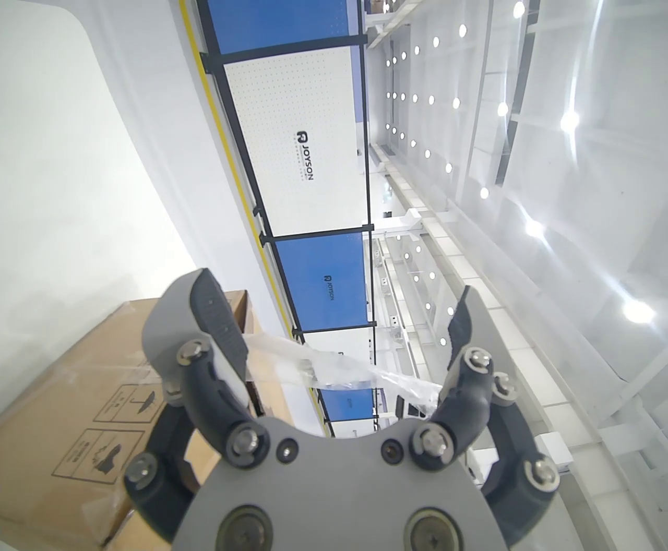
Operator: Is the distance from the camera to point (x=119, y=531) greater than the distance to point (x=179, y=352)? Yes or no?
Robot: Yes.
Operator: Is the distance from the camera to point (x=353, y=301) greater than the distance to point (x=321, y=252)? Yes or no?
Robot: Yes.
Operator: Is the distance from the camera to point (x=343, y=139) greater than the distance to point (x=353, y=267)? Yes or no?
Robot: No.
Operator: What's the distance from my viewpoint to point (x=312, y=6)? A rough figure will do.
Robot: Its depth is about 1.5 metres.
Operator: Can you measure point (x=353, y=267) to point (x=179, y=352)? A rough figure will do.
Robot: About 2.8 metres, straight-line.
